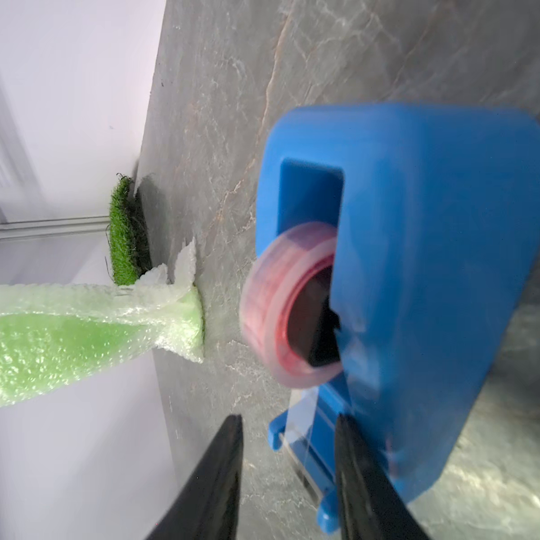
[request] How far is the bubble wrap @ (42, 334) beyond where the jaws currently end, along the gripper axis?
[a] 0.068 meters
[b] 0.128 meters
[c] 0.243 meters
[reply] b
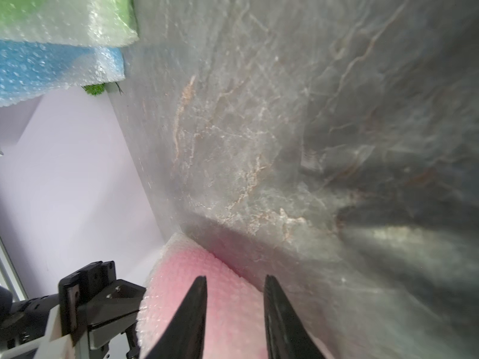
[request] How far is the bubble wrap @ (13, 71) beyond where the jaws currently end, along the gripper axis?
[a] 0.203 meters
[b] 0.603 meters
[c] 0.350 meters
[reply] a
